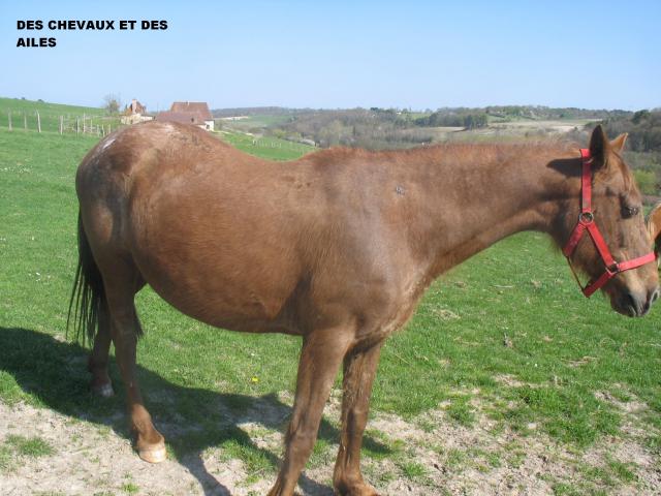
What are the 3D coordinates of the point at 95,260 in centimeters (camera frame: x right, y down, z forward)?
(-196, 11, 441)

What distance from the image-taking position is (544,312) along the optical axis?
9.01 metres

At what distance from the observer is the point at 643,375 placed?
619 cm

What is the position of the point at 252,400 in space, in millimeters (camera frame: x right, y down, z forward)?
(-735, 1436, 4984)

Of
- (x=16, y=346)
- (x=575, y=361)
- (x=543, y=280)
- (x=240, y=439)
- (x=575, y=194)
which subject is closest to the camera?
(x=575, y=194)

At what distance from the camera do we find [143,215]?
3711 millimetres

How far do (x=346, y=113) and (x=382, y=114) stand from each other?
410 centimetres

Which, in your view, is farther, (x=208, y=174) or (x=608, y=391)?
(x=608, y=391)

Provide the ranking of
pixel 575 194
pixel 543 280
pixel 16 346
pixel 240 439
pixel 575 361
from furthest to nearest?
pixel 543 280, pixel 575 361, pixel 16 346, pixel 240 439, pixel 575 194

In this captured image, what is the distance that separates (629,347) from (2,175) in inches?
710

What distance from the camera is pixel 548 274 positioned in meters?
12.6

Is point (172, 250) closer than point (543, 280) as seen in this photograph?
Yes

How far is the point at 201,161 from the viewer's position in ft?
12.2

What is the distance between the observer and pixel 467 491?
3.89 meters

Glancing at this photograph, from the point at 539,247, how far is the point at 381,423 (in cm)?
1344

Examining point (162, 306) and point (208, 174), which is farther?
point (162, 306)

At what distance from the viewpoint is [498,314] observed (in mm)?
8672

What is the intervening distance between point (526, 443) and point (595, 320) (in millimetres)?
4872

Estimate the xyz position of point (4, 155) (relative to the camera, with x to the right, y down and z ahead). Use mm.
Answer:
(-13676, -3879, 22188)

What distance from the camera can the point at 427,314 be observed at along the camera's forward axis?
829cm

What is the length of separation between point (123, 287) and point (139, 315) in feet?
9.12

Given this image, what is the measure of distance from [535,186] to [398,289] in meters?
1.05

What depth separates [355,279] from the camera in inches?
124
